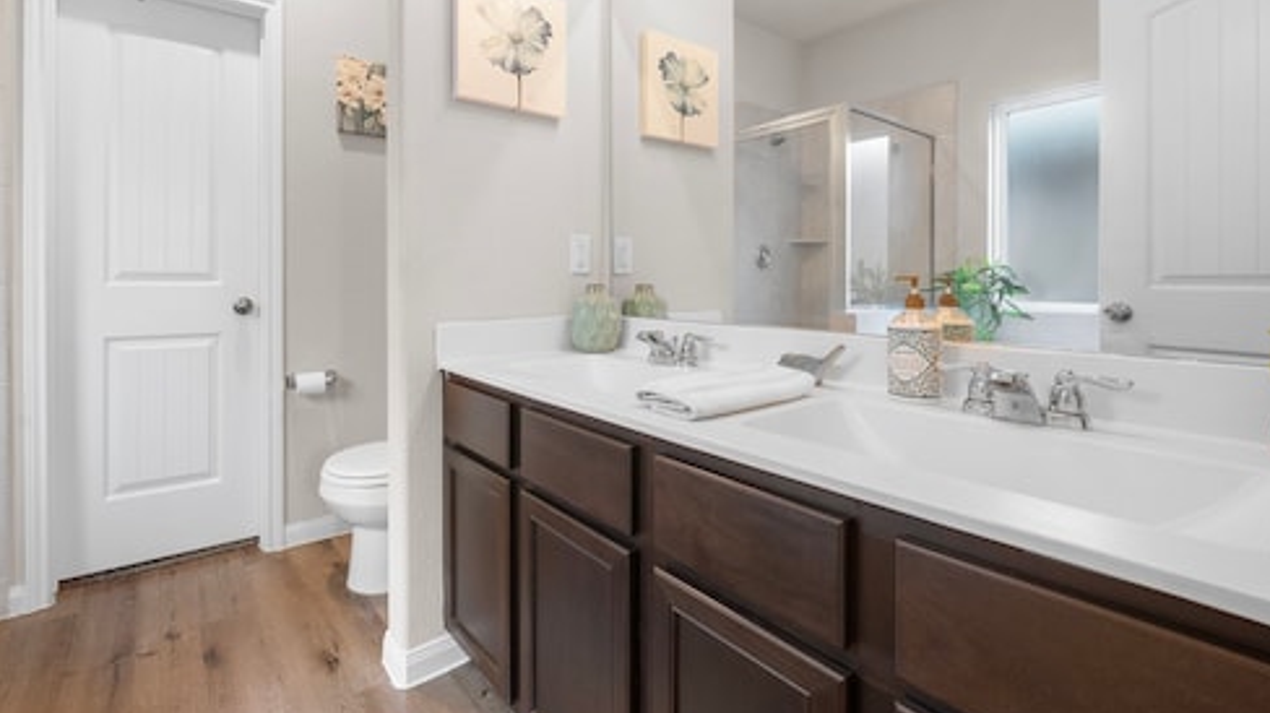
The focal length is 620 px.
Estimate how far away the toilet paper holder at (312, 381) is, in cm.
235.5
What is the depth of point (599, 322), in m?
1.762
